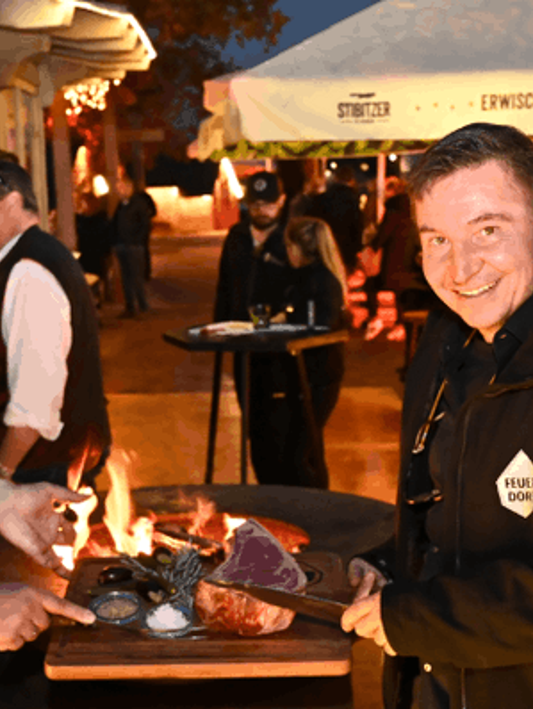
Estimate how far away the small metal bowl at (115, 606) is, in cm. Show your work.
Edges: (88, 606), (141, 606)
Actual span: about 13.5 cm
Apparent span = 141 - 88 = 53 px
Focal length: about 1040 px
Depth = focal length * actual span / apparent span = 1040 * 13.5 / 53 = 264.9 cm
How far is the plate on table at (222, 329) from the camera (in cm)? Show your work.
Edges: (190, 329), (254, 327)
Actual span: about 40.3 cm
Apparent span = sqrt((254 - 190)^2 + (329 - 327)^2) = 64 px
Depth = focal length * actual span / apparent span = 1040 * 40.3 / 64 = 654.9 cm
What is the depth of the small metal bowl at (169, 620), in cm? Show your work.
Edges: (143, 623), (193, 623)
Actual span: about 12.3 cm
Apparent span = 193 - 143 = 50 px
Depth = focal length * actual span / apparent span = 1040 * 12.3 / 50 = 255.8 cm
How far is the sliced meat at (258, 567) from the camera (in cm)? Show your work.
Edges: (272, 534), (209, 628)
Actual span: about 27.6 cm
Apparent span = sqrt((272 - 209)^2 + (628 - 534)^2) = 113 px
Depth = focal length * actual span / apparent span = 1040 * 27.6 / 113 = 254.0 cm
